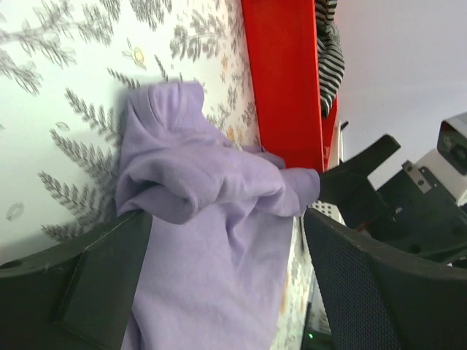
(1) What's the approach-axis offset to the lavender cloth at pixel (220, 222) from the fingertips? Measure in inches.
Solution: around 0.9 inches
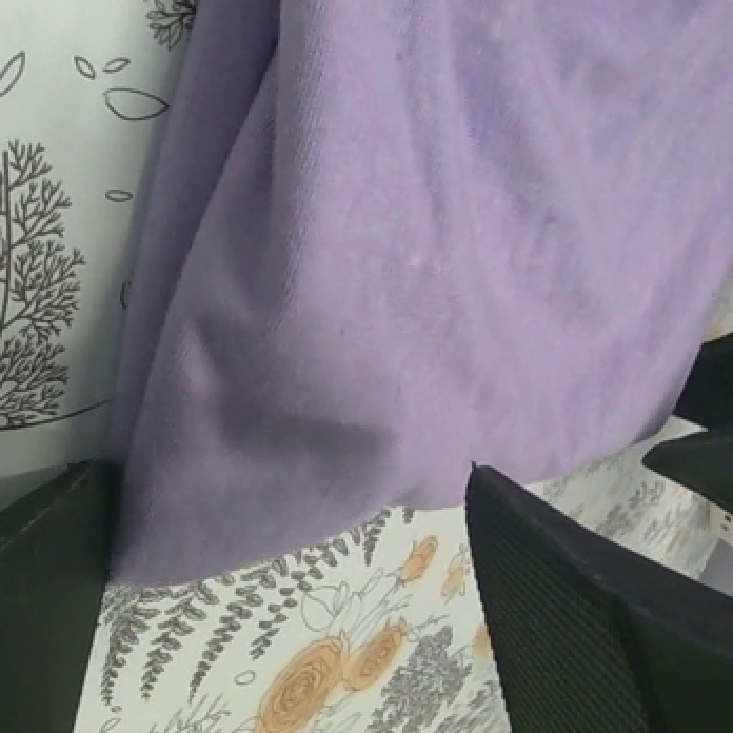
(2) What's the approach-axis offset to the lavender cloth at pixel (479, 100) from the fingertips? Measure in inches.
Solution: around 2.6 inches
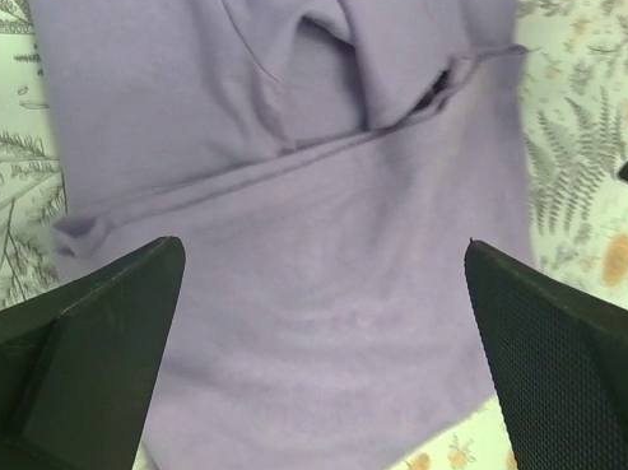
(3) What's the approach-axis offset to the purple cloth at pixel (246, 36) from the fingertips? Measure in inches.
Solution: around 4.2 inches
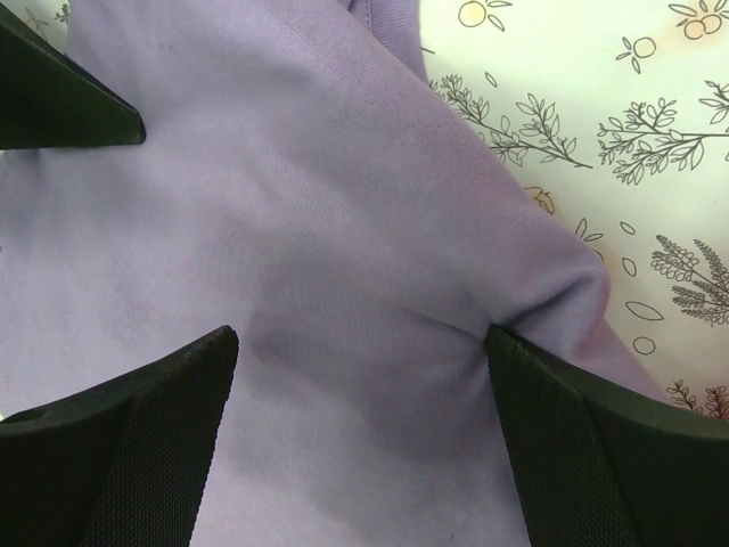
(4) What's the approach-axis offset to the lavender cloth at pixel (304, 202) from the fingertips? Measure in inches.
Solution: around 1.3 inches
